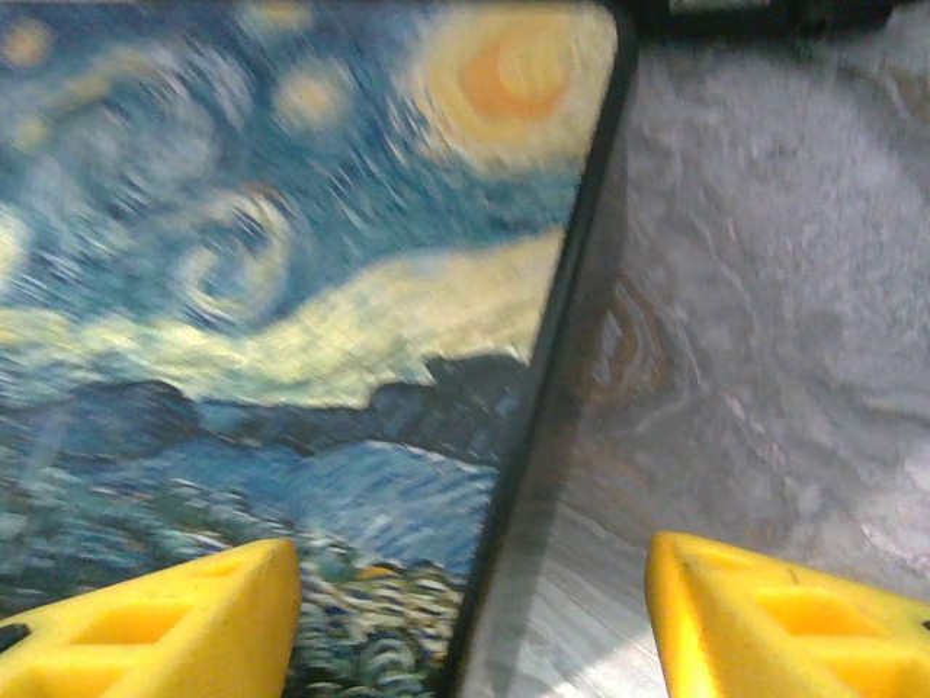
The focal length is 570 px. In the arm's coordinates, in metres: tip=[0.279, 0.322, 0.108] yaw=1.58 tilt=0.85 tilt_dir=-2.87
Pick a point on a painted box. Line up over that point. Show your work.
Painted box: at (295, 226)
Spot straight below the gripper: (478, 564)
Error right in the picture ≈ -0.038 m
Error up in the picture ≈ 0.071 m
Picture right, in the arm's axes = (cos(yaw), sin(yaw)) = (cos(1.58), sin(1.58)) = (-0.009, 1.000)
Picture up, in the arm's axes = (-sin(yaw), cos(yaw)) = (-1.000, -0.009)
Move = error right × picture right + error up × picture up = -0.038 × (-0.009, 1.000) + 0.071 × (-1.000, -0.009) = (-0.071, -0.039) m
Target = tip + move = (0.279, 0.322) + (-0.071, -0.039) = (0.208, 0.283) m
Length of the move = √((-0.071)² + (-0.039)²) = 0.081 m
Lined up to begin with (within 0.02 m)? 0.081 ≥ 0.02, so no
